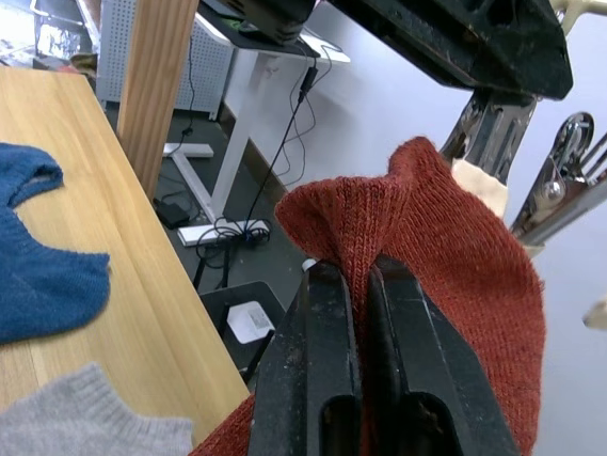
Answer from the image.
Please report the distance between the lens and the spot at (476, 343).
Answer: 100 millimetres.
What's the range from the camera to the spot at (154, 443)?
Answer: 221 millimetres.
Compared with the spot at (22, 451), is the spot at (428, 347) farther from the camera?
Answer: No.
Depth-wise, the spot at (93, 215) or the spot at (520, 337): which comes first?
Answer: The spot at (520, 337).
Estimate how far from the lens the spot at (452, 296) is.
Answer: 106 millimetres.
